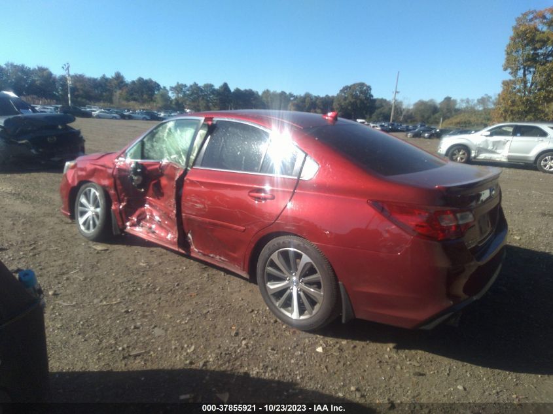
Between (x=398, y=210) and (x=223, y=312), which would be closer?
(x=398, y=210)

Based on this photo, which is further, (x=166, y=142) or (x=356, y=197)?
(x=166, y=142)

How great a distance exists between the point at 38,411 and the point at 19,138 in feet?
27.4

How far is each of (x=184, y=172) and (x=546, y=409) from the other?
322 cm

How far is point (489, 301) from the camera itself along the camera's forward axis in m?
3.58

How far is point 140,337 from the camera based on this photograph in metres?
3.01

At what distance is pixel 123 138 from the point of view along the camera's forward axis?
19.0m

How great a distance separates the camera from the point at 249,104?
20.1m

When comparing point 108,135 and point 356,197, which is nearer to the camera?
point 356,197

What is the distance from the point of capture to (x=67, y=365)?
2674 millimetres

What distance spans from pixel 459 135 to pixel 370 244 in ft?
44.7

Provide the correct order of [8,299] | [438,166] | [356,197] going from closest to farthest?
1. [8,299]
2. [356,197]
3. [438,166]

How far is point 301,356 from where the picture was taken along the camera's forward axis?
9.28ft

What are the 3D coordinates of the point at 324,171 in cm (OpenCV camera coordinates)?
(35, -26, 298)

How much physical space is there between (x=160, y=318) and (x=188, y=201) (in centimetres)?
108

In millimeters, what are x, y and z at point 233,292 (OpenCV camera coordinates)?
(-388, 782, 3740)

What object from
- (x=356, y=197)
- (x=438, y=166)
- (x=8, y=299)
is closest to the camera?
(x=8, y=299)

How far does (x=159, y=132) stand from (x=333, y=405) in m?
3.25

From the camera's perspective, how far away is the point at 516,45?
2148 centimetres

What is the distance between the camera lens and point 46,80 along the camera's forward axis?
75000 millimetres

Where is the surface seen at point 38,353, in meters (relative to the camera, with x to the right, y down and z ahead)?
(-1.15, 0.71, 1.99)

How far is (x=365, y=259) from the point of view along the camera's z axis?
2695 millimetres

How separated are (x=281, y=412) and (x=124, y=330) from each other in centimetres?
143
